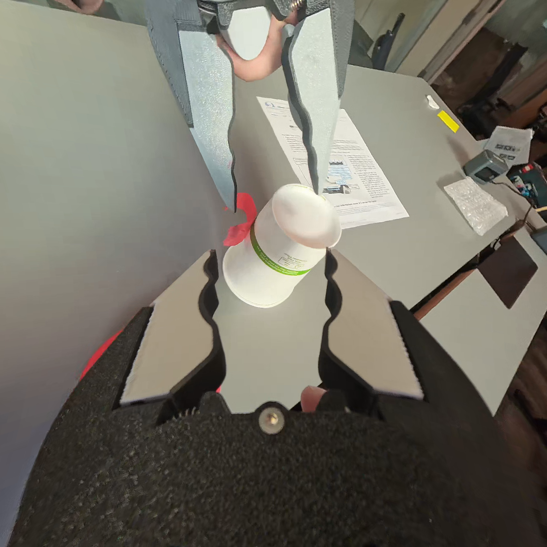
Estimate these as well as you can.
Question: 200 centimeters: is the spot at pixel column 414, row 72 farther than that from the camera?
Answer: Yes.

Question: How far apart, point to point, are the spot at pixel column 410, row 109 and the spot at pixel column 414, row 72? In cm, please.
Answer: I'd say 372 centimeters.

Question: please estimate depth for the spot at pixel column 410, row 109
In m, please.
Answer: That's 0.66 meters.

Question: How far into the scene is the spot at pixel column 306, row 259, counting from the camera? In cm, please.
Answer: 18 centimeters, roughly.

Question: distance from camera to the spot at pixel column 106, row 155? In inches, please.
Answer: Estimated at 10 inches.

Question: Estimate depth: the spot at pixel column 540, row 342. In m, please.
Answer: It's about 2.34 meters away.

